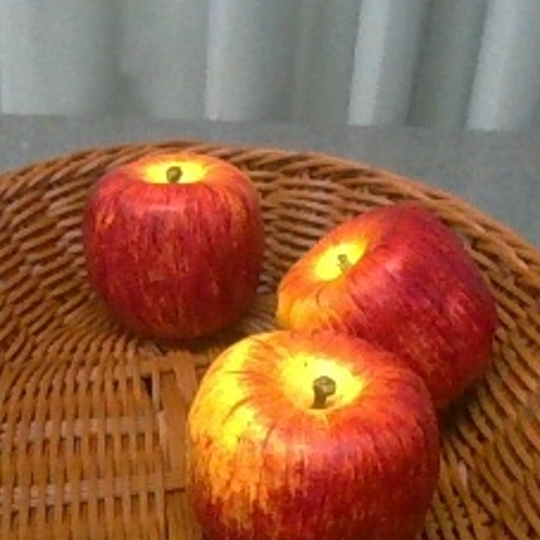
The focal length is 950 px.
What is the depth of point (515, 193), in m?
0.564
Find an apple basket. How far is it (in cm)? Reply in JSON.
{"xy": [13, 431], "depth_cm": 33.5}
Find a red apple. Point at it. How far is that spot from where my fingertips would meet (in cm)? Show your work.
Where the fingertips would meet: pixel (255, 490), depth ≈ 10.2 cm
Red apple: pixel (170, 217), depth ≈ 34.1 cm
Ahead = object depth - fingertip depth = 34.1 - 10.2 = 23.9 cm
Right of the fingertips ≈ -1.0 cm
Down from the fingertips ≈ -4.7 cm
Straight-line distance = √(ahead² + right² + down²) = √(23.9² + (-1.0)² + (-4.7)²) = 24.4 cm
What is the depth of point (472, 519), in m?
0.301
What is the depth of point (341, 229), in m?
0.329
